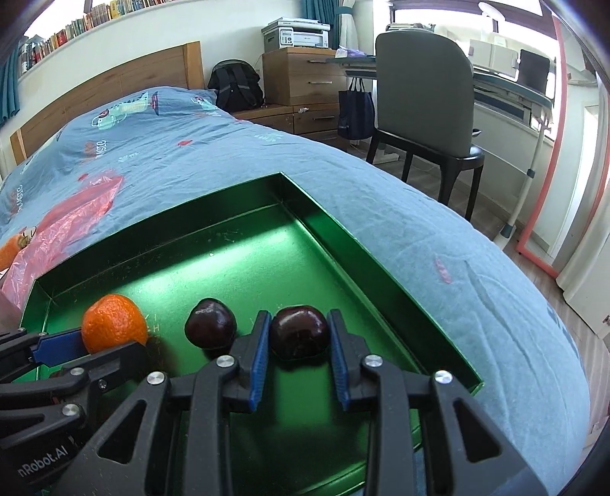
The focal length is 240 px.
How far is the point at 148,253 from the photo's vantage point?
186 millimetres

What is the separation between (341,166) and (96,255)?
0.29m

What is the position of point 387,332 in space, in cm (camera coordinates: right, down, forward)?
(5.1, 4.4, 12.2)

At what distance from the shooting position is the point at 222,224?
0.683ft

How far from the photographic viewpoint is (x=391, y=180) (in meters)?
0.27

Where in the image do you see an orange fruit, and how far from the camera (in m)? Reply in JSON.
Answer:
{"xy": [115, 323], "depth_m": 0.095}

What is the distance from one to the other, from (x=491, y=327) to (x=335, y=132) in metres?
1.73

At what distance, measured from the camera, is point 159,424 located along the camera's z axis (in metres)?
0.05

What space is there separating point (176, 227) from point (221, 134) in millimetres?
413

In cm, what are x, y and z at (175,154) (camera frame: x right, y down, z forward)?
(-25.7, -21.3, 41.2)

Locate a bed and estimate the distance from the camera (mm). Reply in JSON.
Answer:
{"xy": [400, 214], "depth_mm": 183}

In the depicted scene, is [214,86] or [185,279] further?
[214,86]

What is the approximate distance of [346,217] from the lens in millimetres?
193

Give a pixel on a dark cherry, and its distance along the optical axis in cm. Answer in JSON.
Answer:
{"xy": [299, 331], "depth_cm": 10.5}

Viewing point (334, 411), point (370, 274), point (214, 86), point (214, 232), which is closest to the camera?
point (334, 411)

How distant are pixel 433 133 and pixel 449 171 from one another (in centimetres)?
14.4

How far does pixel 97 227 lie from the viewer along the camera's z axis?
0.726 feet

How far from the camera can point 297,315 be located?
0.11m

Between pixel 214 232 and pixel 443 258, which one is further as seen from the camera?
pixel 214 232

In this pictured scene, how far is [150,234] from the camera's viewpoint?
0.594 feet
